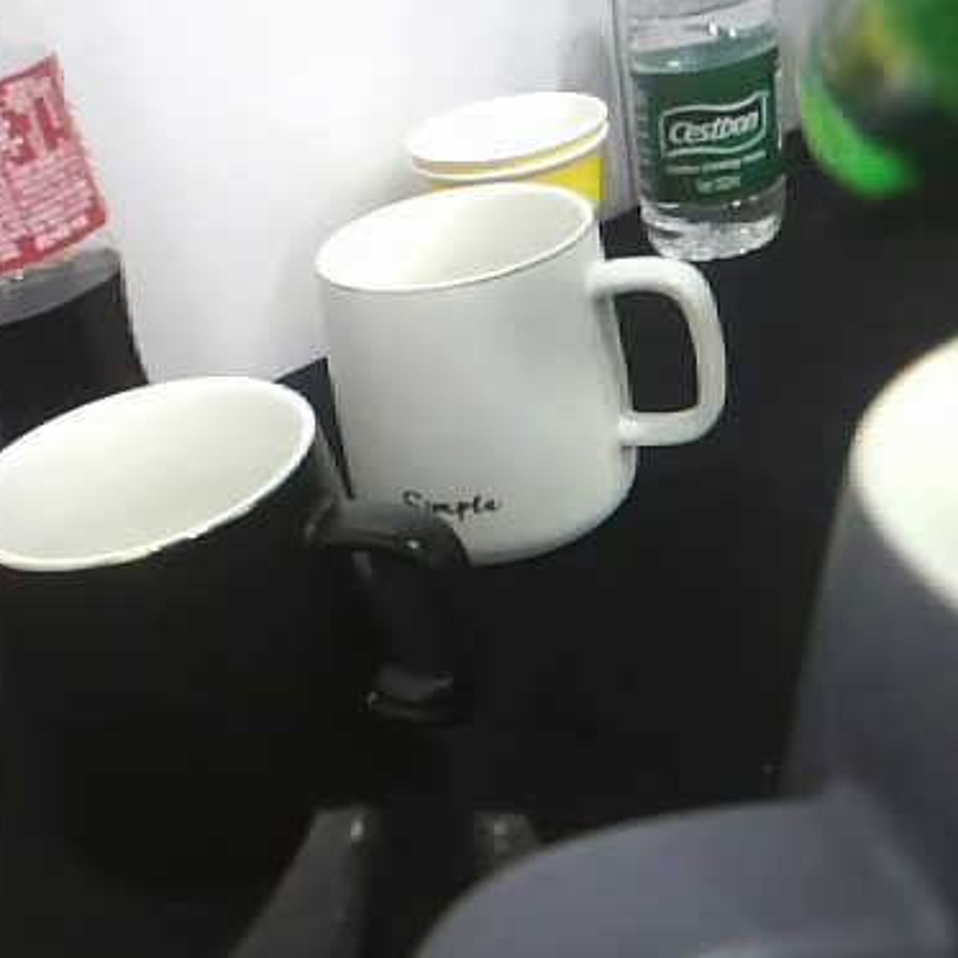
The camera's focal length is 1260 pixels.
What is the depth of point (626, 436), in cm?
36.4
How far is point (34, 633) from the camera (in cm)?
26.0
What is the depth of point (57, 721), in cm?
27.4
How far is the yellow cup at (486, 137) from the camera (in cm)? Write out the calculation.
Physical span ≈ 7.3 cm
Edges: (414, 130), (608, 151)
Apparent span = √((608 - 414)² + (151 - 130)²) = 195 px
Distance = focal length · physical span / apparent span = 1260 · 7.3 / 195 = 47.2 cm
